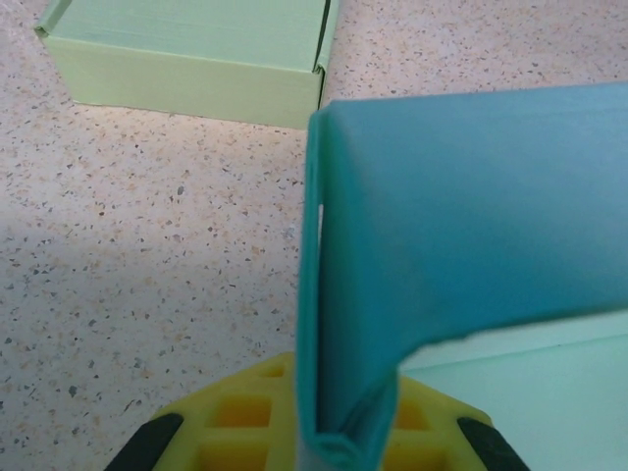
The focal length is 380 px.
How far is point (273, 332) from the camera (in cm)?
17.5
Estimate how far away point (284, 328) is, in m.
0.176
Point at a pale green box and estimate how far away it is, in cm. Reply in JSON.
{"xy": [247, 61], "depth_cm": 19.7}
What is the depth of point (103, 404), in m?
0.158
